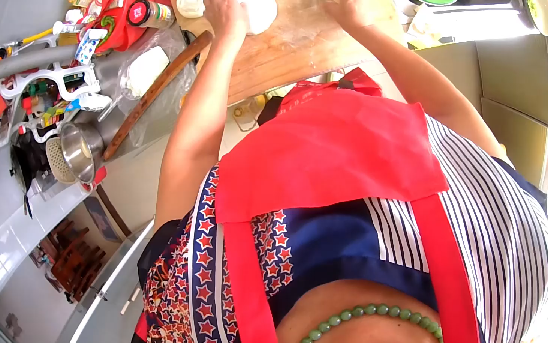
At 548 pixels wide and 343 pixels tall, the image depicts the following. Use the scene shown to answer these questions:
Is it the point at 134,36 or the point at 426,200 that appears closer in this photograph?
the point at 426,200

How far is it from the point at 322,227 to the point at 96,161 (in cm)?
81.4

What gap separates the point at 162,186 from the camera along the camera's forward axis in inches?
11.09

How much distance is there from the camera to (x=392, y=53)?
1.013 ft

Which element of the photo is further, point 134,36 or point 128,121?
point 128,121

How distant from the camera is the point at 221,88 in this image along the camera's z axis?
34.3 cm

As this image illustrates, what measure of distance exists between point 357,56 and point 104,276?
7.298ft

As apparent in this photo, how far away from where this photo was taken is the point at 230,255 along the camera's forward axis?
17.0 cm

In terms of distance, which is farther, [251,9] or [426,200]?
[251,9]

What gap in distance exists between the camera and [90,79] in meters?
0.55

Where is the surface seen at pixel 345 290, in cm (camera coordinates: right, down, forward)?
(4.6, 8.0, 13.3)

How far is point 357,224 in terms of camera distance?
0.15m

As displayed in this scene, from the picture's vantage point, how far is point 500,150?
174mm

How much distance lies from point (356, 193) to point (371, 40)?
1.029 feet

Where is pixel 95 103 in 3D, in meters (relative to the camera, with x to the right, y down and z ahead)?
(-0.573, -0.195, 0.544)

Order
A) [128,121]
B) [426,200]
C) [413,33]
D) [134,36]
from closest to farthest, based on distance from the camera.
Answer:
[426,200], [413,33], [134,36], [128,121]

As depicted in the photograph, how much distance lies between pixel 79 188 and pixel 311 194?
2693 mm

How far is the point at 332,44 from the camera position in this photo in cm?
43.9

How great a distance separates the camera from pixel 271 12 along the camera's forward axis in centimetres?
40.3

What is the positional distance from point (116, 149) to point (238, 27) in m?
0.60

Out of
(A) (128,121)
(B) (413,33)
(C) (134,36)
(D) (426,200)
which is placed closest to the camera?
(D) (426,200)

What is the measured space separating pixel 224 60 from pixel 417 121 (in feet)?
1.00

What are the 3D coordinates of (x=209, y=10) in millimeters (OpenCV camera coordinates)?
(-132, -303, 352)
